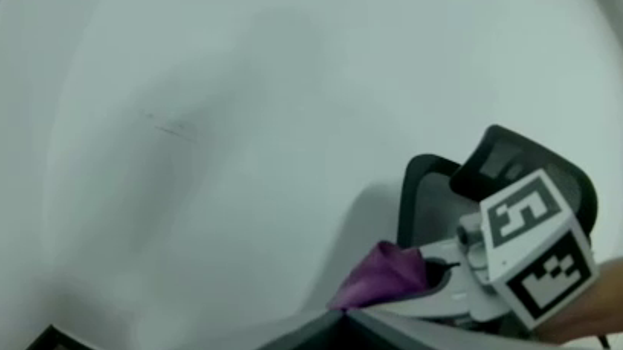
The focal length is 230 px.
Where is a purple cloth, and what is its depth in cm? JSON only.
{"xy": [391, 272], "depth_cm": 20.4}
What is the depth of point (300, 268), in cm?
58.5
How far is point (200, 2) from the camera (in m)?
0.439
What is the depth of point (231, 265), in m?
0.553
